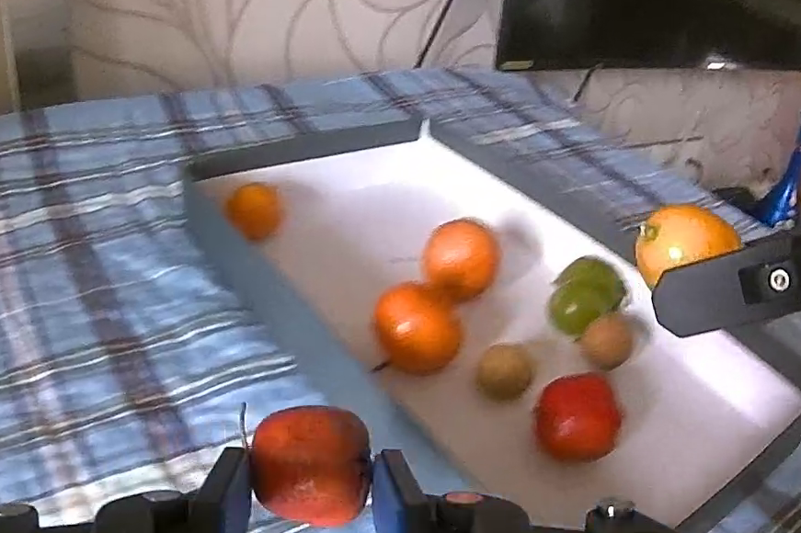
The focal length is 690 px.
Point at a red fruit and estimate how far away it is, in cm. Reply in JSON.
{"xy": [306, 452], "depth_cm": 15.1}
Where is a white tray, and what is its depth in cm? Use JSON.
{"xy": [700, 402], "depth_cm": 28.5}
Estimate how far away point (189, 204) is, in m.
0.371
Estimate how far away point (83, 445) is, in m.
0.264
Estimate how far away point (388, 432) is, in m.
0.237
